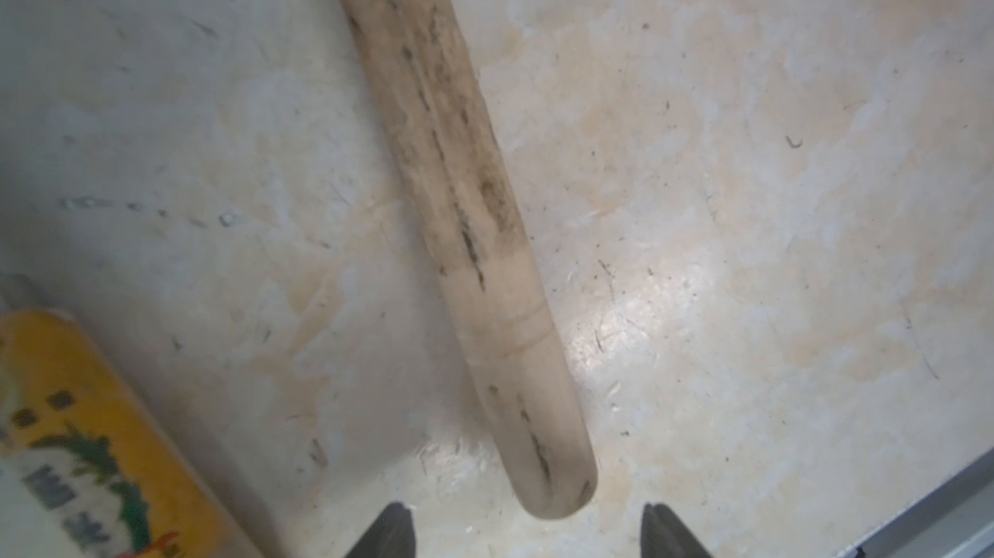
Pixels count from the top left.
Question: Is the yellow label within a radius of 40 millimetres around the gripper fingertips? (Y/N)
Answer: N

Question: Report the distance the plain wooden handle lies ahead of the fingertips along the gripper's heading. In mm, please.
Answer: 15 millimetres ahead.

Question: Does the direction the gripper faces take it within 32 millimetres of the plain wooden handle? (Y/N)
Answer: N

